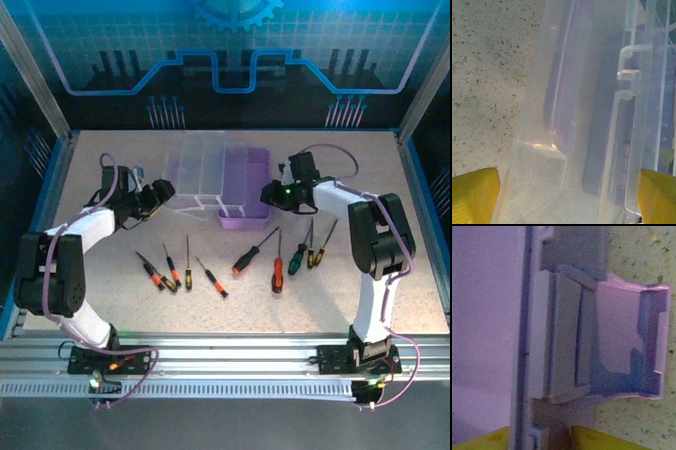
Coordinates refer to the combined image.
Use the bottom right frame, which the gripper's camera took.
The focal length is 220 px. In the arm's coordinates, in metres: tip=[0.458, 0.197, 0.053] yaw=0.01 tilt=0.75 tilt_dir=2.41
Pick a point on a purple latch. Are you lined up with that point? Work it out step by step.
Purple latch: pixel (628, 349)
Where the gripper would land if lowered vertically: (582, 416)
Error right in the picture ≈ 0.027 m
Error up in the picture ≈ 0.039 m
Picture right, in the arm's axes = (cos(yaw), sin(yaw)) = (cos(0.01), sin(0.01)) = (1.000, 0.010)
Picture up, in the arm's axes = (-sin(yaw), cos(yaw)) = (-0.010, 1.000)
Move = error right × picture right + error up × picture up = 0.027 × (1.000, 0.010) + 0.039 × (-0.010, 1.000) = (0.027, 0.039) m
Target = tip + move = (0.458, 0.197) + (0.027, 0.039) = (0.485, 0.236) m
Distance to move = √(0.027² + 0.039²) = 0.047 m
Lined up (within 0.02 m)? 0.047 ≥ 0.02, so no
